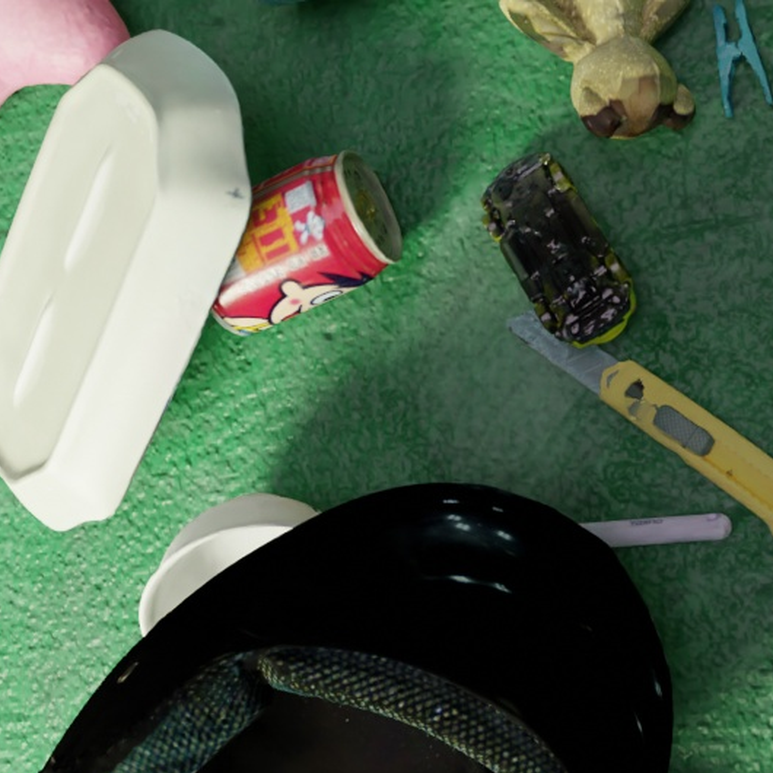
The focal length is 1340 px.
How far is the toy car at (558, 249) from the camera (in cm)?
65.7
